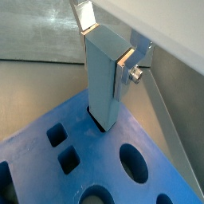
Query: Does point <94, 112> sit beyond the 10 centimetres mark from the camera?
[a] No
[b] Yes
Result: b
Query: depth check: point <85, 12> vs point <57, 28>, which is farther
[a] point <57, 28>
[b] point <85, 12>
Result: a
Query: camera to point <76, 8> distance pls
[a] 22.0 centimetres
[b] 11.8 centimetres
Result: b
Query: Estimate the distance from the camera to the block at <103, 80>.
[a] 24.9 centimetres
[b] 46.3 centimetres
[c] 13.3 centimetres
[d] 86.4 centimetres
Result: c
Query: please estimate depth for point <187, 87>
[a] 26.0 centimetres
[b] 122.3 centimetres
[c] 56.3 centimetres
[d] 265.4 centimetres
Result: a
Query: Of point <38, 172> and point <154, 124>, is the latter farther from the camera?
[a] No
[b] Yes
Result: b
